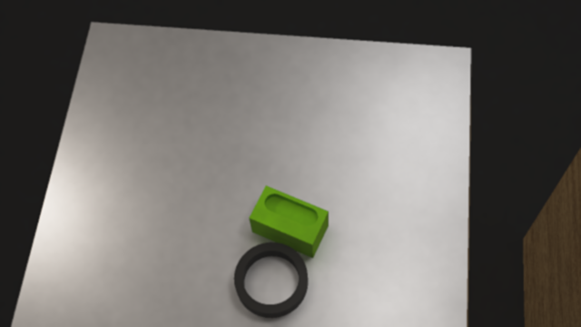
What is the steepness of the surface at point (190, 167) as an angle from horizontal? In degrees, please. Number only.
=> 0
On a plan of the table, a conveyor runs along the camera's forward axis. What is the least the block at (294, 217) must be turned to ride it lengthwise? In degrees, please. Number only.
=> 60
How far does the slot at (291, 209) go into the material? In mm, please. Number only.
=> 11
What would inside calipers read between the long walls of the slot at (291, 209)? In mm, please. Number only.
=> 27
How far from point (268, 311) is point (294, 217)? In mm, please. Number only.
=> 132
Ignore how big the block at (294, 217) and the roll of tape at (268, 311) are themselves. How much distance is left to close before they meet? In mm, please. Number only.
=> 5
